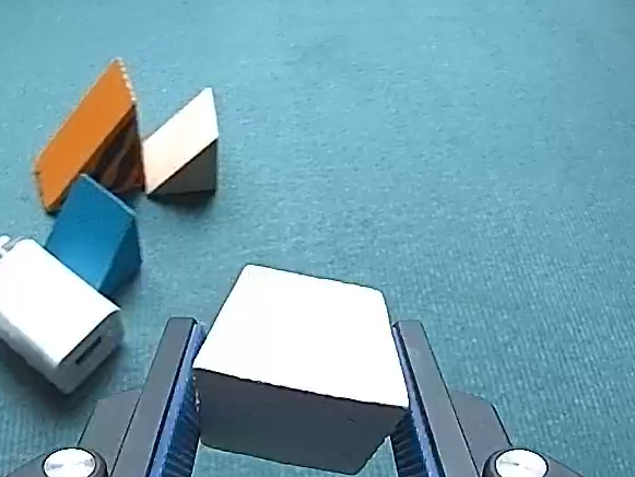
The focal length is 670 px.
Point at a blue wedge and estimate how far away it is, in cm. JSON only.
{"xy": [95, 236], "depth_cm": 21.8}
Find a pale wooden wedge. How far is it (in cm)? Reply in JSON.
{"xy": [183, 149], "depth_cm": 25.2}
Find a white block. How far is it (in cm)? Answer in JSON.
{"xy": [301, 368], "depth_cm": 9.4}
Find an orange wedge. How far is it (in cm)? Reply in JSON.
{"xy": [87, 138], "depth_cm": 24.2}
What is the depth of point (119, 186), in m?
0.25
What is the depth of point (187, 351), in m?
0.11
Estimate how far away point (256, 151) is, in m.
0.28
